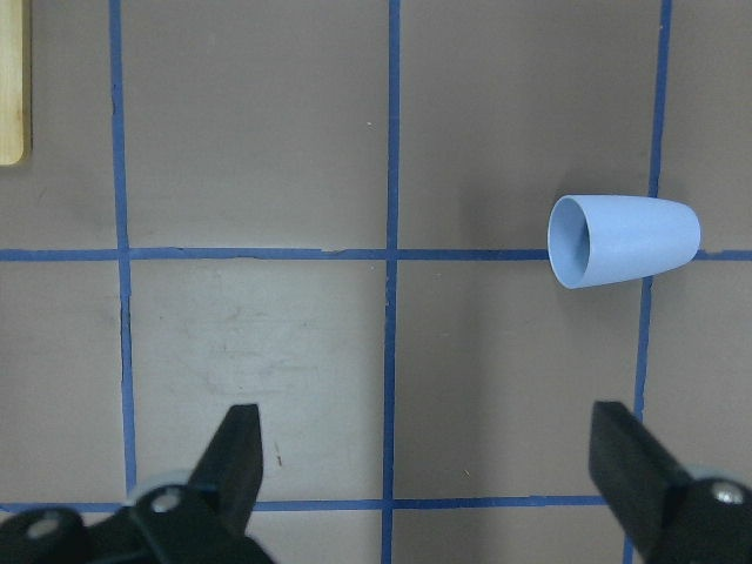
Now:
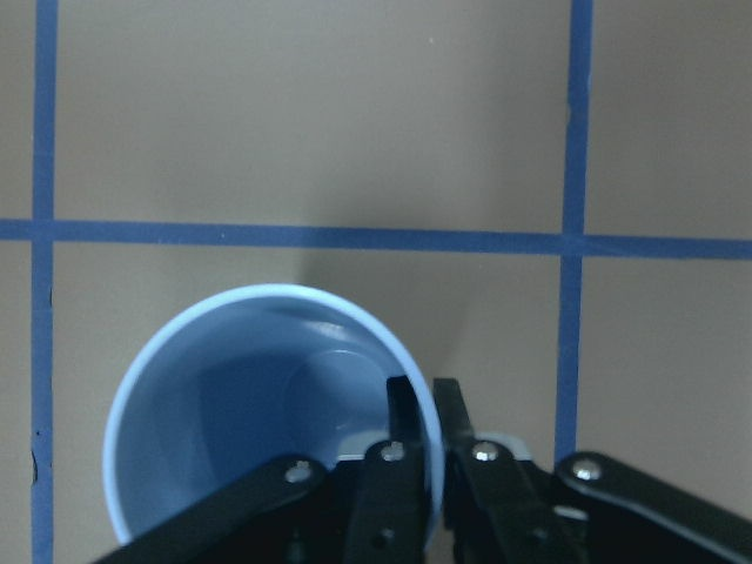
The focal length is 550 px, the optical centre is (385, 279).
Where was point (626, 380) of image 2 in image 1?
[300, 47]
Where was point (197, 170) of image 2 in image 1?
out of view
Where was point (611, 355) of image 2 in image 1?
[290, 31]
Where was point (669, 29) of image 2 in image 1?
out of view
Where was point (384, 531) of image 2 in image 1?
on the gripper
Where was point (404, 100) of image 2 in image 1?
out of view
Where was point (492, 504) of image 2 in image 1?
on the gripper
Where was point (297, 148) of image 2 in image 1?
out of view
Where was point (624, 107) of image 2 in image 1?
out of view
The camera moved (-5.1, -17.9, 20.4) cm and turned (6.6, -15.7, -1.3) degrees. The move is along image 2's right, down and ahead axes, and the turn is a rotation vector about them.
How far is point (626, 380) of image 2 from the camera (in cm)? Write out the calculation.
Match in image 1: (300, 47)
Lens distortion: small
Without the rotation = (300, 47) rotated by (-6.6, 15.7, 1.3) degrees = (457, 119)
Parallax in y = 119 - 380 = -261 px
Pixels from centre = 119 - 279 = -160 px
Depth = (focal length * move down - pixels from centre * move ahead) / parallax = (550 * (-17.9) - (-160) * 20.4) / (-261) = (-9845 - (-3264)) / (-261) = -6581 / (-261) = 25.2 cm
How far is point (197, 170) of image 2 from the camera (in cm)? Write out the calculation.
Match in image 1: out of view, so can't triangulate
Depth ~ 24.4 cm
